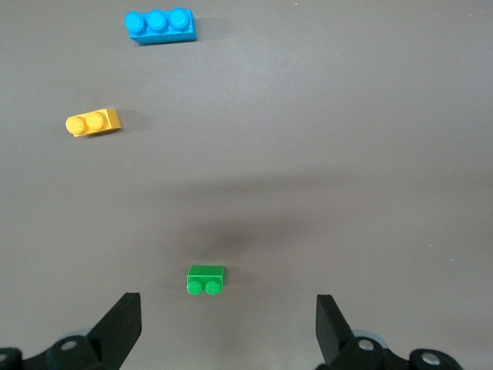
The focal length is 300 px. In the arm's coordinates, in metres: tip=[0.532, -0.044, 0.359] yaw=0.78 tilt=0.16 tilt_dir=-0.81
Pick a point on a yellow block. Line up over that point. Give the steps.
Yellow block: at (103, 119)
Going straight down, the gripper lands at: (243, 170)
Error right in the image ~ -0.215 m
Error up in the image ~ 0.093 m
Image right, in the arm's axes = (cos(yaw), sin(yaw)) = (cos(0.78), sin(0.78)) = (0.711, 0.703)
Image up, in the arm's axes = (-sin(yaw), cos(yaw)) = (-0.703, 0.711)
Move = error right * image right + error up * image up = -0.215 * (0.711, 0.703) + 0.093 * (-0.703, 0.711) = (-0.218, -0.085) m
Goal = tip + move = (0.532, -0.044) + (-0.218, -0.085) = (0.314, -0.129) m
Distance to move = sqrt((-0.218)**2 + (-0.085)**2) = 0.234 m
Lined up already (within 0.02 m)? 0.234 >= 0.02, so no
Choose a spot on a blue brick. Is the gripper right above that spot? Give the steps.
Blue brick: at (156, 26)
Going straight down, the gripper lands at: (243, 170)
Error right in the image ~ -0.119 m
Error up in the image ~ 0.220 m
Image right, in the arm's axes = (cos(yaw), sin(yaw)) = (cos(0.78), sin(0.78)) = (0.711, 0.703)
Image up, in the arm's axes = (-sin(yaw), cos(yaw)) = (-0.703, 0.711)
Move = error right * image right + error up * image up = -0.119 * (0.711, 0.703) + 0.220 * (-0.703, 0.711) = (-0.239, 0.073) m
Goal = tip + move = (0.532, -0.044) + (-0.239, 0.073) = (0.293, 0.029) m
Distance to move = sqrt((-0.239)**2 + 0.073**2) = 0.250 m
Lined up (within 0.02 m)? 0.250 >= 0.02, so no
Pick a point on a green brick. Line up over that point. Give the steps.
Green brick: at (202, 277)
Going straight down, the gripper lands at: (243, 170)
Error right in the image ~ -0.075 m
Error up in the image ~ -0.186 m
Image right, in the arm's axes = (cos(yaw), sin(yaw)) = (cos(0.78), sin(0.78)) = (0.711, 0.703)
Image up, in the arm's axes = (-sin(yaw), cos(yaw)) = (-0.703, 0.711)
Move = error right * image right + error up * image up = -0.075 * (0.711, 0.703) + (-0.186) * (-0.703, 0.711) = (0.077, -0.185) m
Goal = tip + move = (0.532, -0.044) + (0.077, -0.185) = (0.609, -0.229) m
Distance to move = sqrt(0.077**2 + (-0.185)**2) = 0.200 m
Lined up already (within 0.02 m)? 0.200 >= 0.02, so no
